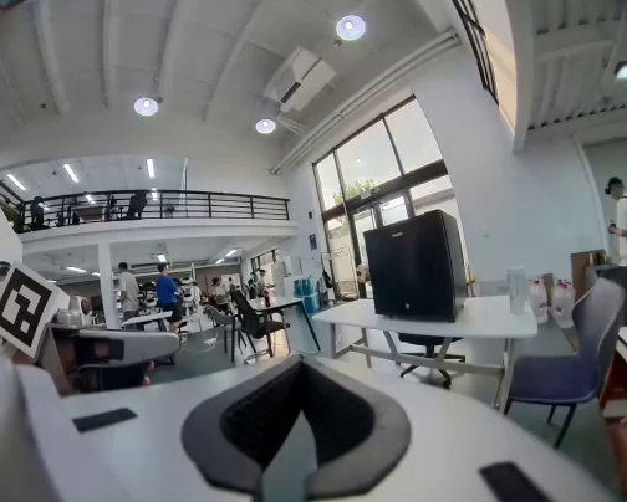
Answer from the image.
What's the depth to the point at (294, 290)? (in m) 5.50 metres
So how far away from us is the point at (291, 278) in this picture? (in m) 5.67 metres
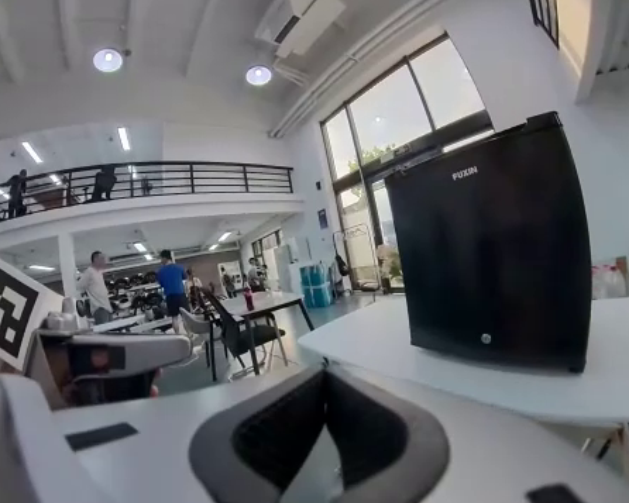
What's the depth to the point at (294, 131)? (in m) 5.62 metres
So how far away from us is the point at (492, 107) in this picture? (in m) 2.11 metres
